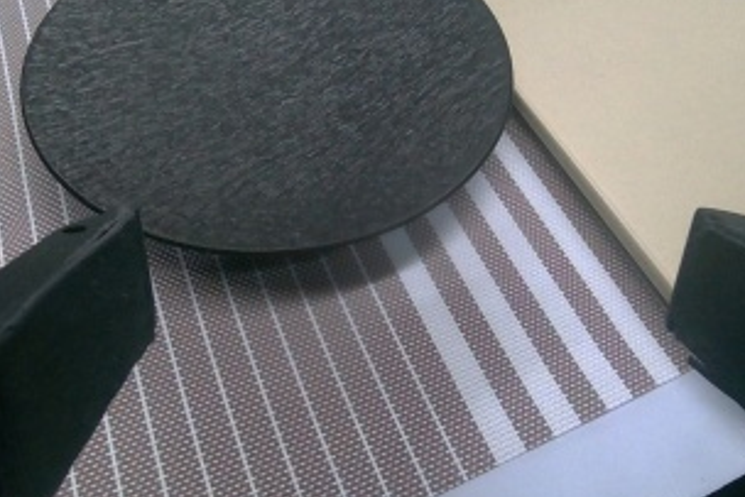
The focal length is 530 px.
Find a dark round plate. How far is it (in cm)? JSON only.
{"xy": [275, 111], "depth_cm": 23.5}
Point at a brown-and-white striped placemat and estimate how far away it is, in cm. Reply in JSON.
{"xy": [361, 370], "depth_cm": 19.1}
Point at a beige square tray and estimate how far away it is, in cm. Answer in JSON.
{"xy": [707, 89], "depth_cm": 26.6}
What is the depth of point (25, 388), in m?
0.062
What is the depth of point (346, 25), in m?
0.262
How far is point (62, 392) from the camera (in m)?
0.068
